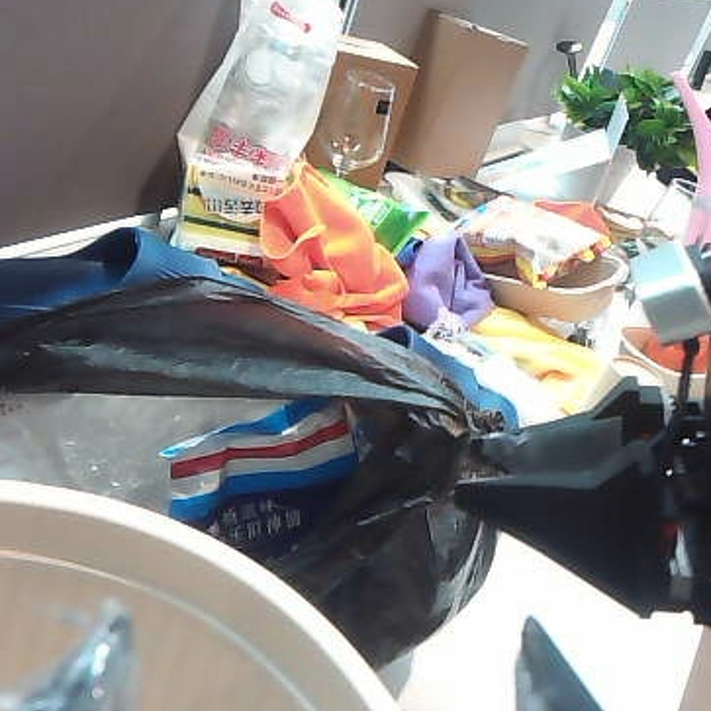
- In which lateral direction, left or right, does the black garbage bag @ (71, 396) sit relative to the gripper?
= left
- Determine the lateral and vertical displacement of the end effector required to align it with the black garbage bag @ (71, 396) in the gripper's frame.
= left: 0.148 m, down: 0.161 m
